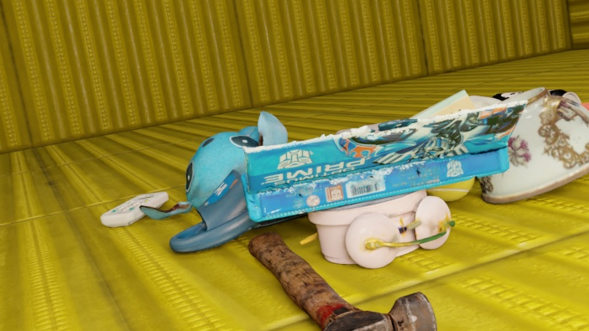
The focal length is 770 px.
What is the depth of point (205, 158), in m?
1.044
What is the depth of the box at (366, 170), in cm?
68.9
